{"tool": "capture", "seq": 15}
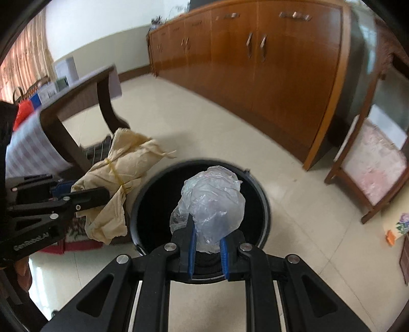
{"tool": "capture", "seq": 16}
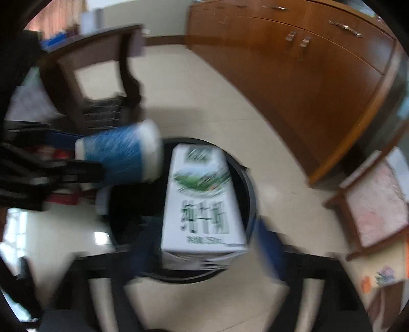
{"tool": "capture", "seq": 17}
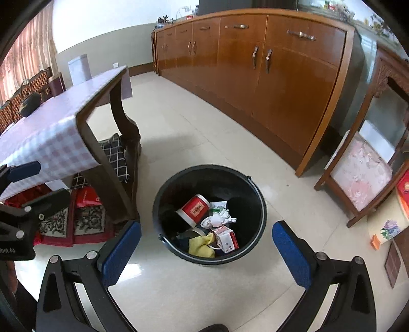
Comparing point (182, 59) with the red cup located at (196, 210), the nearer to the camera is the red cup located at (196, 210).
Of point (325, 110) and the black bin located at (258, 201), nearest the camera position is the black bin located at (258, 201).
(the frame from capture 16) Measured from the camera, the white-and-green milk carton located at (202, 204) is 115 millimetres away.
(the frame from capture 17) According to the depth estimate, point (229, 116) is 1036 millimetres from the camera.
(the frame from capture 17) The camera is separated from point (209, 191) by 453 millimetres.
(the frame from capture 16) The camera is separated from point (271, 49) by 537 millimetres.
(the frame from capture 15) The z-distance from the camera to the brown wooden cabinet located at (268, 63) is 523 millimetres.
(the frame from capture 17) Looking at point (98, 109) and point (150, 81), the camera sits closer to point (98, 109).
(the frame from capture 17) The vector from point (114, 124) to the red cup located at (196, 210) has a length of 990 millimetres.
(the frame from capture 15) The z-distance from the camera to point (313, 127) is 502 millimetres.
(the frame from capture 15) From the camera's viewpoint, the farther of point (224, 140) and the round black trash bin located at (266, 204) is point (224, 140).
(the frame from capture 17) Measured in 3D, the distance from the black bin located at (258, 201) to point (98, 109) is 1621 millimetres.
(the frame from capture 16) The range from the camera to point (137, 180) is 158 millimetres.
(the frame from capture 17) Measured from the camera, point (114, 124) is 977 millimetres away.
